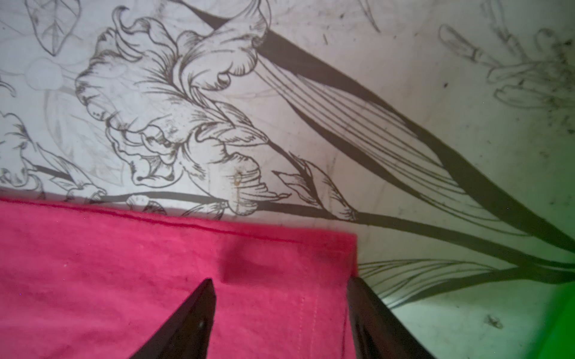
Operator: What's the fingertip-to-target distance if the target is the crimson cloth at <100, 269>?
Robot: The distance from the fingertips to the crimson cloth at <100, 269> is 4.0 in.
